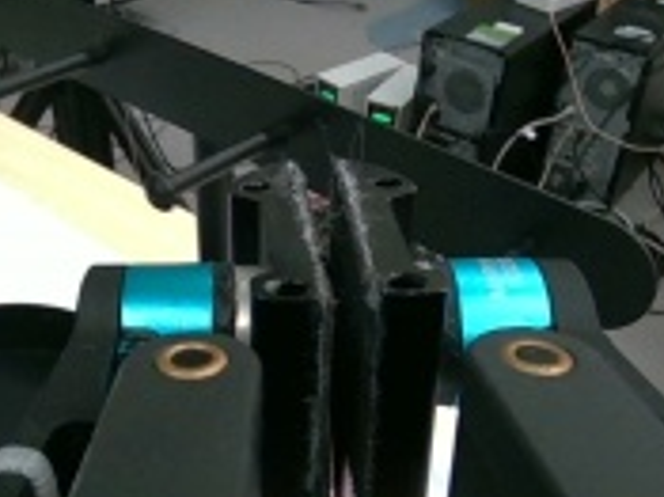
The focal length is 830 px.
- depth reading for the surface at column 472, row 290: 9.5 centimetres.
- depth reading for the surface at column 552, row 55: 156.5 centimetres.
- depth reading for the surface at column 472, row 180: 17.6 centimetres.
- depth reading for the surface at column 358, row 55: 224.6 centimetres.
